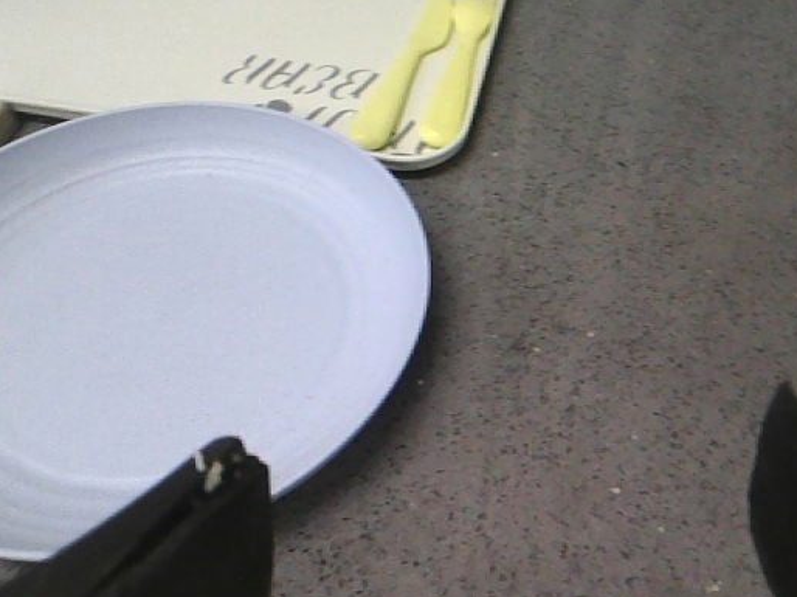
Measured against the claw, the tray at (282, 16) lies left.
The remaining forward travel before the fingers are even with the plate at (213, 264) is 22.8 centimetres.
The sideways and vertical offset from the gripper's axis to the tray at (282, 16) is 13.5 centimetres left and 5.5 centimetres up.
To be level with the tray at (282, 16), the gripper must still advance 40.5 centimetres.
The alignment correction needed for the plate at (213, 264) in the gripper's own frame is 13.0 centimetres left and 4.6 centimetres down.
